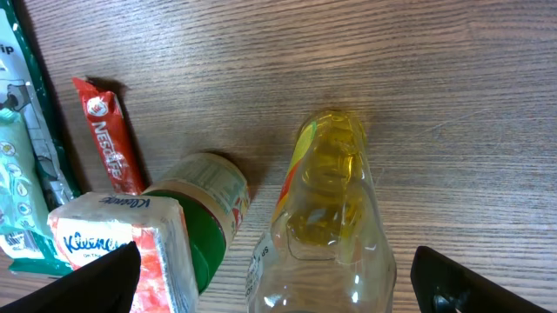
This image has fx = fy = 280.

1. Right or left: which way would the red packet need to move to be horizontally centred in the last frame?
right
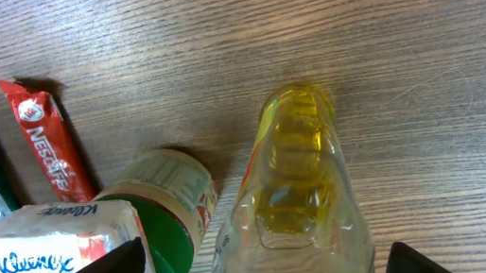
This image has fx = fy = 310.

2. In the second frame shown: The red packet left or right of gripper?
left
